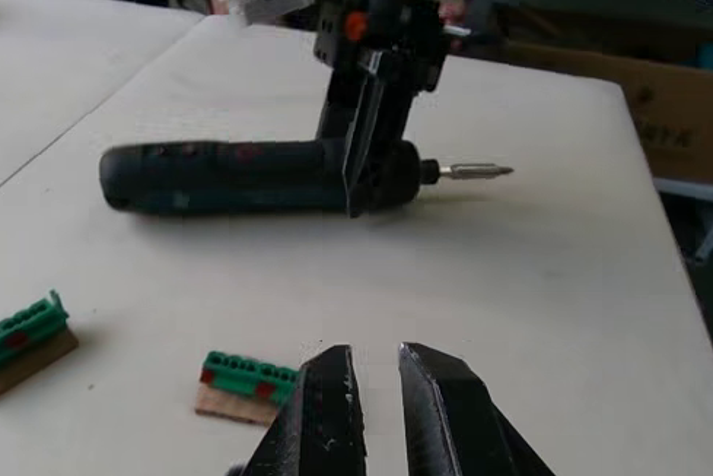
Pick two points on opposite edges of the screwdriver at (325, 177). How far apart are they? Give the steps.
True size: about 23.1 cm
Endpoints: (99, 177), (495, 177)
Apparent size = 495 - 99 = 396 px
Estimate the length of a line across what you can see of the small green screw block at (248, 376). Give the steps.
True size: about 1.4 cm
Endpoints: (244, 394), (253, 359)
Apparent size = sqrt((253 - 244)^2 + (394 - 359)^2) = 36 px
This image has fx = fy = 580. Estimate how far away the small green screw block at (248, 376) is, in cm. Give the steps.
Depth = focal length * true size / apparent size = 580 * 1.4 / 36 = 22.6 cm
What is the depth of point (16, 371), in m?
0.232
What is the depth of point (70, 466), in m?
0.208
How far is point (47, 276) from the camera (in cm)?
27.8
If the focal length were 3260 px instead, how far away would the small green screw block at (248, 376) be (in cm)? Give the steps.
Depth = focal length * true size / apparent size = 3260 * 1.4 / 36 = 126.8 cm
